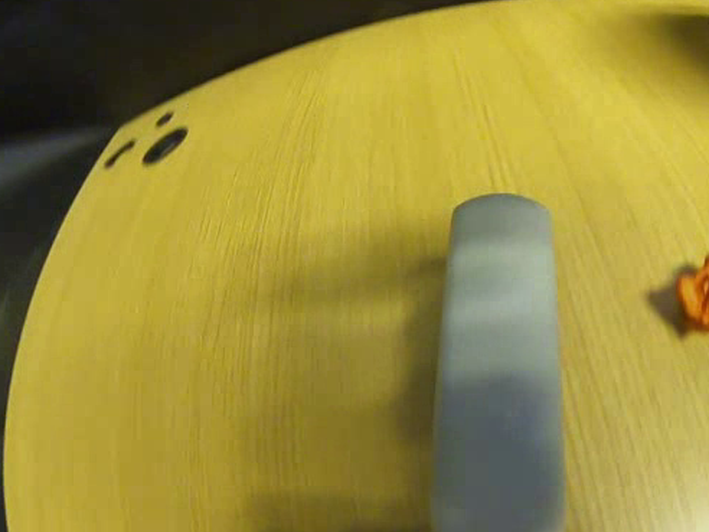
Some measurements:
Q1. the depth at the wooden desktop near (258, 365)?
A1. 21.7cm

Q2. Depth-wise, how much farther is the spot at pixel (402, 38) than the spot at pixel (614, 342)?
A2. 19.4cm

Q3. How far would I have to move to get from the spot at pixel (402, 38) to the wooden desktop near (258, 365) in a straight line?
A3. 31.8cm

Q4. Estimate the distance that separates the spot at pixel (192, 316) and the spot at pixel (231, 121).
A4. 20.1cm

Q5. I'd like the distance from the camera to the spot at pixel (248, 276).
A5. 25.1cm

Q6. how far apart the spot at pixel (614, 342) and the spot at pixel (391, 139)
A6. 18.5cm

